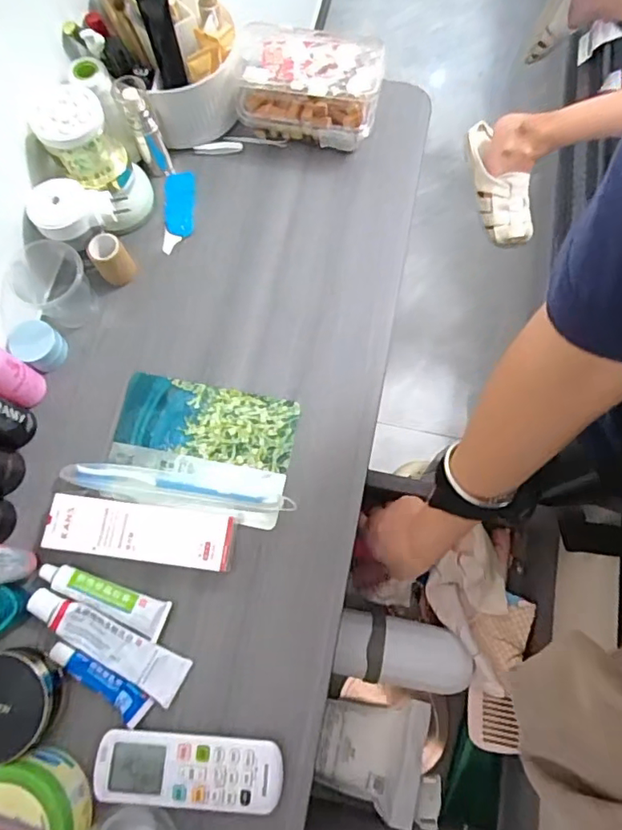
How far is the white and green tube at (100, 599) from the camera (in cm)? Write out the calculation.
Edge pixels: (38, 571), (166, 624)
Real span: about 11.7 cm
Span in pixels = sqrt((166 - 38)^2 + (624 - 571)^2) = 139 px
Focal length: about 550 px
Depth = focal length * real span / span in pixels = 550 * 11.7 / 139 = 46.3 cm
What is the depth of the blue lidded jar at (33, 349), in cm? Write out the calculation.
Edge pixels: (13, 328), (64, 363)
Real span: about 6.0 cm
Span in pixels = sqrt((64 - 13)^2 + (363 - 328)^2) = 62 px
Depth = focal length * real span / span in pixels = 550 * 6.0 / 62 = 53.2 cm
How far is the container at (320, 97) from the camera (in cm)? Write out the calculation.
Edge pixels: (239, 88), (381, 88)
Real span: about 15.6 cm
Span in pixels = 381 - 239 = 142 px
Depth = focal length * real span / span in pixels = 550 * 15.6 / 142 = 60.4 cm
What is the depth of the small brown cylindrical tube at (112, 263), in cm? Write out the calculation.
Edge pixels: (96, 235), (127, 284)
Real span: about 5.9 cm
Span in pixels = sqrt((127 - 96)^2 + (284 - 235)^2) = 58 px
Depth = focal length * real span / span in pixels = 550 * 5.9 / 58 = 55.9 cm
